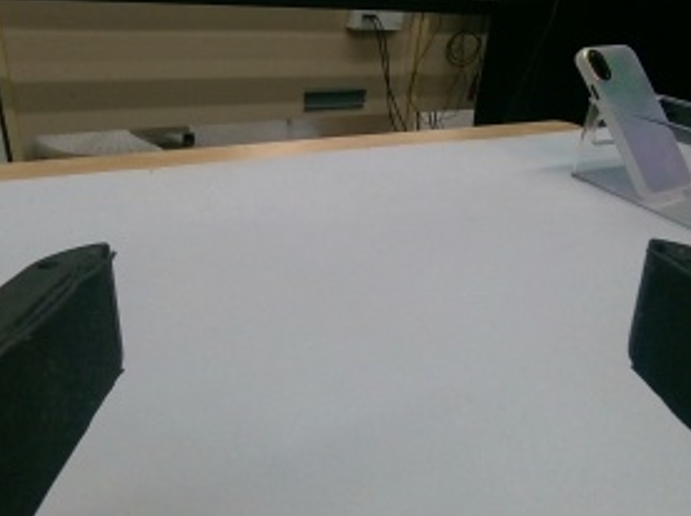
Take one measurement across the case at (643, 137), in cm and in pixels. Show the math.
Actual size: about 15.2 cm
Edge pixels: (597, 45), (674, 199)
Apparent size = sqrt((674 - 597)^2 + (199 - 45)^2) = 172 px
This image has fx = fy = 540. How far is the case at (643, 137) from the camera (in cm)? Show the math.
Depth = focal length * actual size / apparent size = 540 * 15.2 / 172 = 47.7 cm
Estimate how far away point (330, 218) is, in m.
0.389
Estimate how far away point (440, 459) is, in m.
0.207
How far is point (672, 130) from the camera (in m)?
0.435
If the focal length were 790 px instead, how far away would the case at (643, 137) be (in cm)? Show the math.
Depth = focal length * actual size / apparent size = 790 * 15.2 / 172 = 69.8 cm
